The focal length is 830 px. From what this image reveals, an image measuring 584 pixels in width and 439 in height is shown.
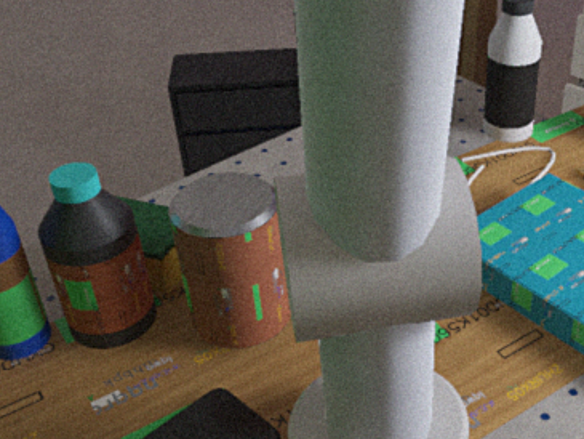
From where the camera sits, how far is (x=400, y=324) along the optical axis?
419 mm

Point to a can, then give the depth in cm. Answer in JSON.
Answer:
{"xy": [231, 260], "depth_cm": 56.2}

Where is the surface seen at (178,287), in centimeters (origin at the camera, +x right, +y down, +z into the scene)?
(-8.8, 5.3, 67.8)

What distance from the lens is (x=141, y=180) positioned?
2479mm

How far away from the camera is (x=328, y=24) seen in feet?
0.966

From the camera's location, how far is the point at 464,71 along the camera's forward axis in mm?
2447

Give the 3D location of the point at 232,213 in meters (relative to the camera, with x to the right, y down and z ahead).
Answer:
(-0.038, -0.004, 0.563)

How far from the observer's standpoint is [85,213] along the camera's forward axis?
1.891 ft

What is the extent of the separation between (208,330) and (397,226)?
273 millimetres

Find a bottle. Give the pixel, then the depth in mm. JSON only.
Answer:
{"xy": [512, 71], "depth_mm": 767}

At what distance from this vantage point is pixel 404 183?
1.139ft

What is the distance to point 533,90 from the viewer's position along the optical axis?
787 millimetres

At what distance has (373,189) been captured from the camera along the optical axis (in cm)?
34.9
